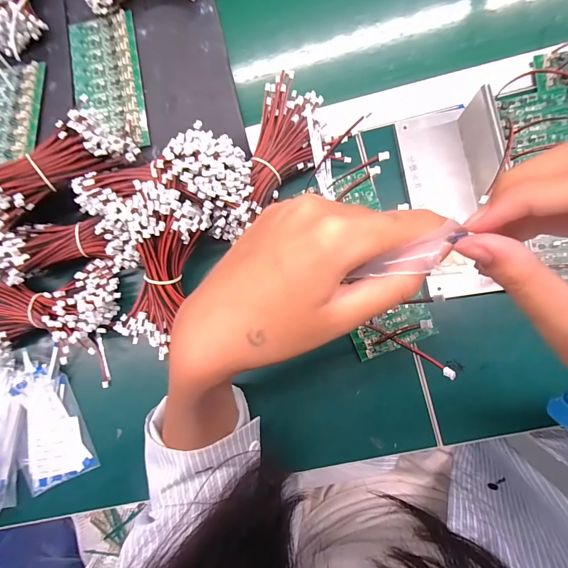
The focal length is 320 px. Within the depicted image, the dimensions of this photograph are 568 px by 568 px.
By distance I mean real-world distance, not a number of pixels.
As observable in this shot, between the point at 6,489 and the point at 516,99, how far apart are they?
67.8 cm

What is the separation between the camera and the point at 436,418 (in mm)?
330

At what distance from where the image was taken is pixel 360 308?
0.448 ft

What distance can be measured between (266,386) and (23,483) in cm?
28.8

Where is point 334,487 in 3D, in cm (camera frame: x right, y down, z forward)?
(6.2, 25.0, 39.9)

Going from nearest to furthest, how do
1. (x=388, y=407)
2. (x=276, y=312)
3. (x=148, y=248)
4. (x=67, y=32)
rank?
(x=276, y=312), (x=148, y=248), (x=388, y=407), (x=67, y=32)

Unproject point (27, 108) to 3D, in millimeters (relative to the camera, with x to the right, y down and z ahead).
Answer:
(-308, -210, 385)

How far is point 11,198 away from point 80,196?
0.063 meters

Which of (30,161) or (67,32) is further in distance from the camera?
(67,32)

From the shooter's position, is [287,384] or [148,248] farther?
[287,384]

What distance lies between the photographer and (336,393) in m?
0.342

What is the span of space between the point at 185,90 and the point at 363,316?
39.1 cm

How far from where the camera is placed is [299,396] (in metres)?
0.342

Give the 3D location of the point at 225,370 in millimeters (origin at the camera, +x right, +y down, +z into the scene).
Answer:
(-26, 39, 144)

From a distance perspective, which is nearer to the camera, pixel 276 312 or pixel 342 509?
pixel 276 312

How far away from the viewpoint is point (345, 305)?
0.136 m

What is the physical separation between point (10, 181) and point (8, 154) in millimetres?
88

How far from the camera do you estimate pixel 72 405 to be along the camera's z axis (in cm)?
36.4

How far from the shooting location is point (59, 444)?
1.167ft

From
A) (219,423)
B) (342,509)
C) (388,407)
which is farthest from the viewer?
(342,509)

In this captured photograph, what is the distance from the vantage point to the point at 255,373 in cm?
33.9

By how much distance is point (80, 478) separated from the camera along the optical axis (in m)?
0.353

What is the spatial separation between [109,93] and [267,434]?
43.6cm
